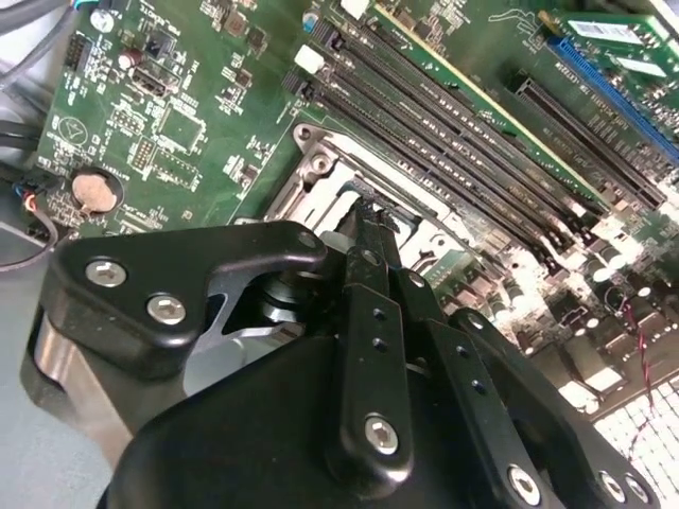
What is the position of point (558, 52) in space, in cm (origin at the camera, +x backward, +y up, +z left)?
(-15.9, 7.6, -8.4)

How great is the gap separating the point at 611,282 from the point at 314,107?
0.580 ft

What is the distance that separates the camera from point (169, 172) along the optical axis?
7.64 inches

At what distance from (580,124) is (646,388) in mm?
142

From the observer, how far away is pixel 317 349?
0.083 m

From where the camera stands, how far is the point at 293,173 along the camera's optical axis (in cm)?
18.8

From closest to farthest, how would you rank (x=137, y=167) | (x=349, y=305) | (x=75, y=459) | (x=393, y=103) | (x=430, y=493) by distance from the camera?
(x=430, y=493) → (x=349, y=305) → (x=393, y=103) → (x=137, y=167) → (x=75, y=459)

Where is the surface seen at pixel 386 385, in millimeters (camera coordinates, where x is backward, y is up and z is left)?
(-73, -23, -8)

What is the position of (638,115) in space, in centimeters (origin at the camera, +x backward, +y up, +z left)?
(-16.3, 5.4, -11.8)

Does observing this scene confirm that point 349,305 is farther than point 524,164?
No

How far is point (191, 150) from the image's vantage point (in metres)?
0.188

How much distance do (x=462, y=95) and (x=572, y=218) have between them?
0.081m

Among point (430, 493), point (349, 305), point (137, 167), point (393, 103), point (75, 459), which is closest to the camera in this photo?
point (430, 493)

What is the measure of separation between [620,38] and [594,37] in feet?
0.050

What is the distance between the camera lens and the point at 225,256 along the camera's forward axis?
3.53 inches

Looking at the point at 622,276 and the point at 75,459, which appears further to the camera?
the point at 75,459

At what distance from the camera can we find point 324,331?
10.1 centimetres

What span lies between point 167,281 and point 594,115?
18.1 centimetres

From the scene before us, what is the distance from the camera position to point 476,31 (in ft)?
0.522

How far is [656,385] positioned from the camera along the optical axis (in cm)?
20.9

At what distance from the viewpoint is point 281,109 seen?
177 millimetres

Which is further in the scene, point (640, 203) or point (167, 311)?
point (640, 203)
